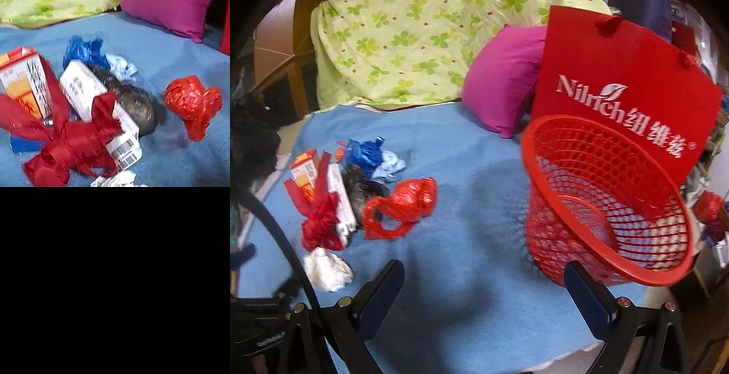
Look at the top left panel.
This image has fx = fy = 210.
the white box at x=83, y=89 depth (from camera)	21.0 cm
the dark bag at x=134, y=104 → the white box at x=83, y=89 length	5.5 cm
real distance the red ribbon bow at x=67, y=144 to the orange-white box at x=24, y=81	8.4 cm
